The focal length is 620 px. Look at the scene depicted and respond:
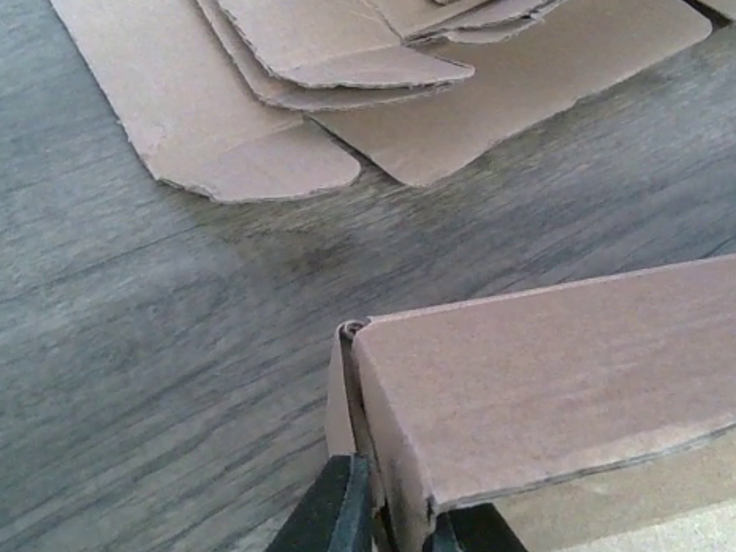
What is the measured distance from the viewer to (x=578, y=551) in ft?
0.31

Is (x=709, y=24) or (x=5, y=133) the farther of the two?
(x=709, y=24)

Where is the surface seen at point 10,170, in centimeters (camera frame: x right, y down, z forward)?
(-12.5, -3.7, 21.9)

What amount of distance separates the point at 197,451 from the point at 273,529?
0.105ft

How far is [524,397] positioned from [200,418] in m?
0.13

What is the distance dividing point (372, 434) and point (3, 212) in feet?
0.57

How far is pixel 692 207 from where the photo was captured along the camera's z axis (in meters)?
0.24

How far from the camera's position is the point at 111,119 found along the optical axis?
230 millimetres

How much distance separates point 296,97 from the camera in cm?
22.2

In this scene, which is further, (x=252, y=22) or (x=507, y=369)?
(x=252, y=22)

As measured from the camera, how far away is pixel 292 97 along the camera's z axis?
223mm

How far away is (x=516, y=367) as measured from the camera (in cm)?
9.6

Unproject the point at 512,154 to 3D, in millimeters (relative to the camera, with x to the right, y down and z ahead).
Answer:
(56, -47, 239)

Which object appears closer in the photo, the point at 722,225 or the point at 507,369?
the point at 507,369

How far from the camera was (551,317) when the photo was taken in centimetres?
11.2

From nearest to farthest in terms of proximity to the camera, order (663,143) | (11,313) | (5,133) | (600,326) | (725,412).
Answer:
(725,412) < (600,326) < (11,313) < (5,133) < (663,143)

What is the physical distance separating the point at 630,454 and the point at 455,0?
8.67 inches

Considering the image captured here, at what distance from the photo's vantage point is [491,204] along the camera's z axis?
229mm

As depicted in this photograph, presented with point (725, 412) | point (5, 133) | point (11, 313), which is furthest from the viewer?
point (5, 133)

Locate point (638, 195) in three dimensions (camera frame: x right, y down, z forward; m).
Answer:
(0.105, -0.031, 0.236)

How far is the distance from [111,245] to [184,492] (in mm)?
85

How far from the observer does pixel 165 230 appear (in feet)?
0.70

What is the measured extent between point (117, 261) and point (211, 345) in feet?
0.14
